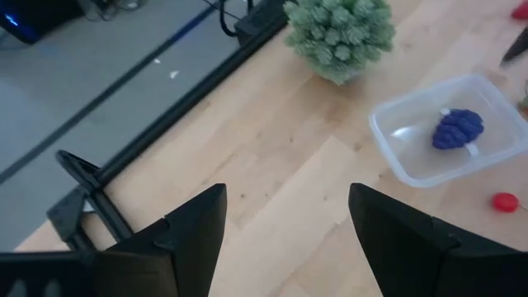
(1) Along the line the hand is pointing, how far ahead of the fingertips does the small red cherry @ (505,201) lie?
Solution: approximately 191 mm
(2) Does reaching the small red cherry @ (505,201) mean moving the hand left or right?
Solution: right
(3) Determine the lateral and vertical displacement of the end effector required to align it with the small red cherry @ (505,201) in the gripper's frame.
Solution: 286 mm right, 116 mm down
